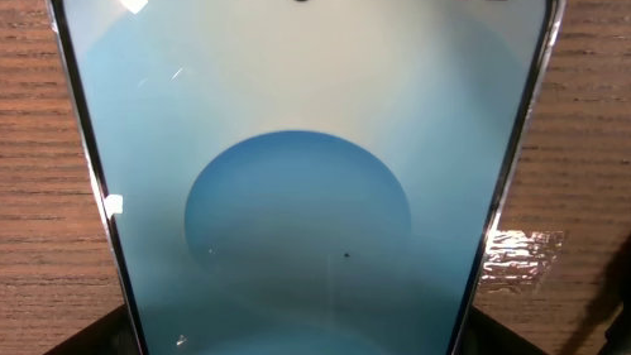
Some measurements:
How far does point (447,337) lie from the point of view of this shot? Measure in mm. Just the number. 87
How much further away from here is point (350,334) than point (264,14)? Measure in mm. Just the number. 29
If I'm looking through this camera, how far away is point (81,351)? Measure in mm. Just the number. 68
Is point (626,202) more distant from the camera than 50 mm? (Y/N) Y
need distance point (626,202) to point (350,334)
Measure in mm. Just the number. 63
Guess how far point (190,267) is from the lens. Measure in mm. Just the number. 77
